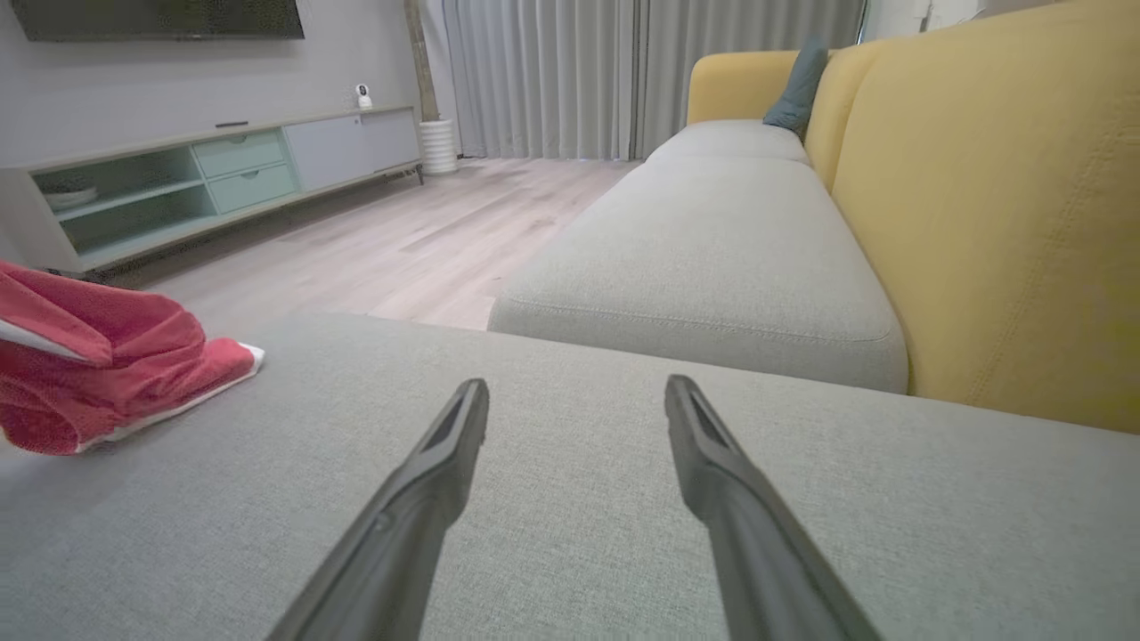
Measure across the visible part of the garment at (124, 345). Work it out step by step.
Physical size ≈ 12.6 cm
Edges: (103, 442), (136, 291)
Size in the image = √((136 − 103)² + (442 − 291)²) = 155 px
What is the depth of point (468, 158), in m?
3.951
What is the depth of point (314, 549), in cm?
25.1
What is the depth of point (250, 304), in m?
1.504
